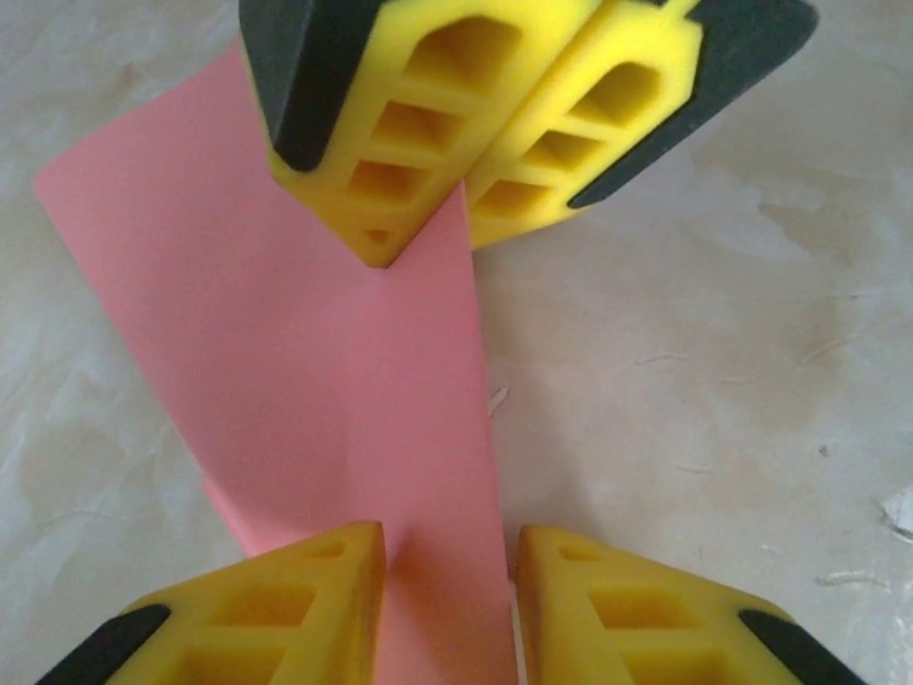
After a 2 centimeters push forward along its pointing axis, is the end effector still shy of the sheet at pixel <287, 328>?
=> Yes
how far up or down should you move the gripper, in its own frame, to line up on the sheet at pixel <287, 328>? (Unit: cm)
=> Up: 2.2 centimeters
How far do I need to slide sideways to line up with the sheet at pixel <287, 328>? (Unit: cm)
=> Left: 3.6 centimeters
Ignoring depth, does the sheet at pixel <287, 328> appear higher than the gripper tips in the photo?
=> Yes
